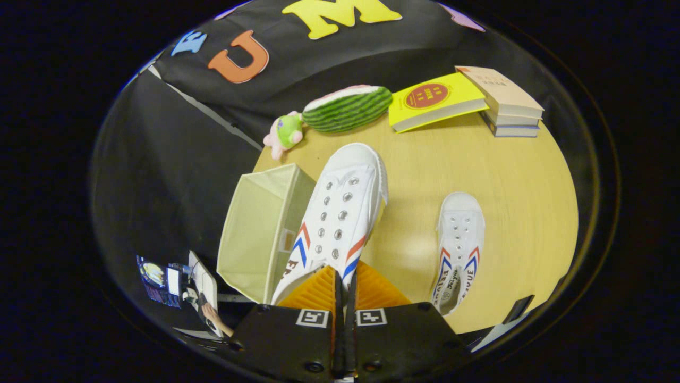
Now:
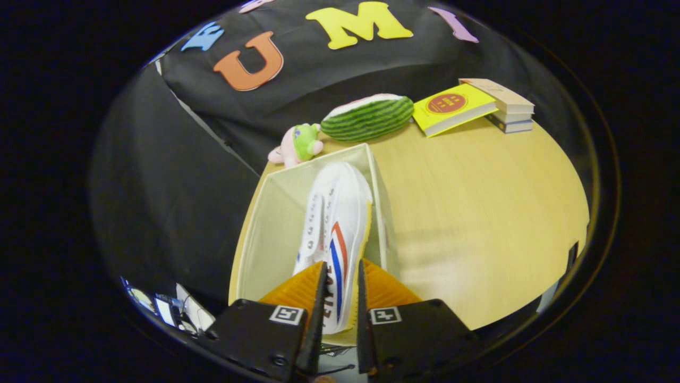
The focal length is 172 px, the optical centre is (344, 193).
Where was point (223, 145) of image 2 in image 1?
[229, 127]
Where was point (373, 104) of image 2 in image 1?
[339, 100]
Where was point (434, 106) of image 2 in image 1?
[412, 98]
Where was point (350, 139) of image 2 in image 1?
[325, 130]
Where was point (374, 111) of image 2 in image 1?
[340, 107]
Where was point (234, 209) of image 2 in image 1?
hidden
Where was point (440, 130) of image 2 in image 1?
[410, 126]
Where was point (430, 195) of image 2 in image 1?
hidden
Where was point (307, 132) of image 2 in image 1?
[289, 123]
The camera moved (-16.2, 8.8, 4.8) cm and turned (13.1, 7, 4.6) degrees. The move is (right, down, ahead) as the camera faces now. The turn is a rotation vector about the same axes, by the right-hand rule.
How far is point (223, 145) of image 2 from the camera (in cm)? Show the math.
Same point in image 1: (229, 127)
Lens distortion: too large to triangulate
Depth ≈ 76.6 cm
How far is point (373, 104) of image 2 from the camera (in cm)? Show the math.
Same point in image 1: (339, 100)
Lens distortion: too large to triangulate
Depth ≈ 39.5 cm
